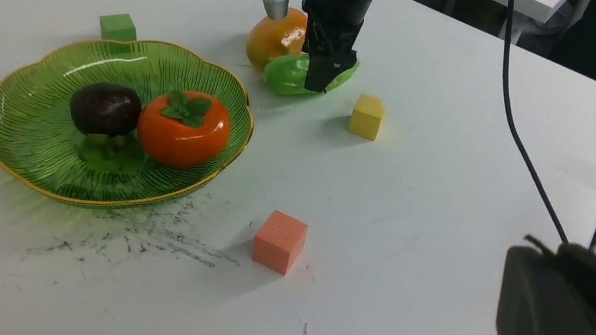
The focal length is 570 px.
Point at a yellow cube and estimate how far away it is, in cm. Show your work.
Position in the image: (369, 109)
Edges: (360, 135), (374, 97)
Apparent size = sqrt((374 - 360)^2 + (135 - 97)^2) = 40 px
Actual size ≈ 5.1 cm
Distance = focal length * actual size / apparent size = 570 * 5.1 / 40 = 72.7 cm
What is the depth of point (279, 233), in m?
0.51
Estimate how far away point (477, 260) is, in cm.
58.7
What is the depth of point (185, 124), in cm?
54.2
